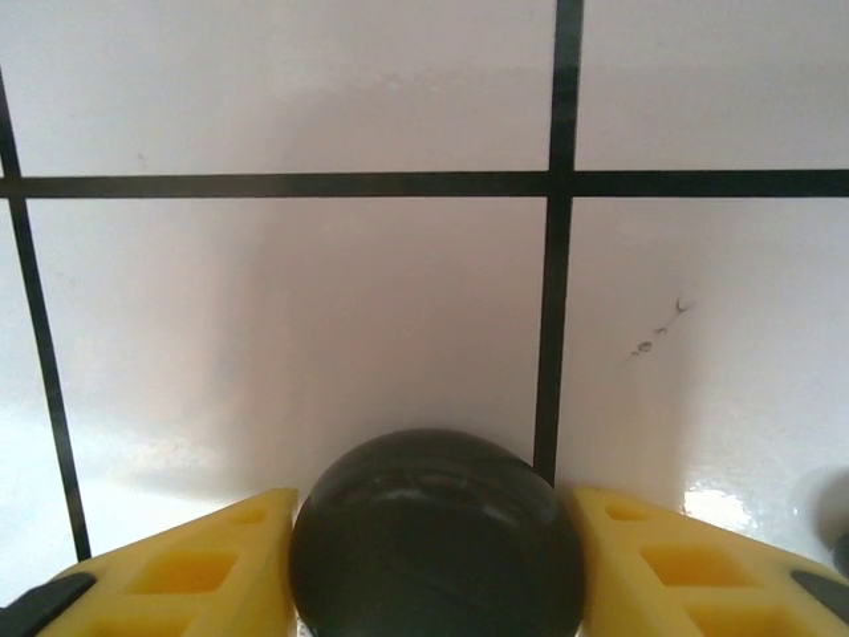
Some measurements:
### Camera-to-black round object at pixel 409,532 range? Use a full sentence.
The z-distance from the camera to the black round object at pixel 409,532 is 78 mm.

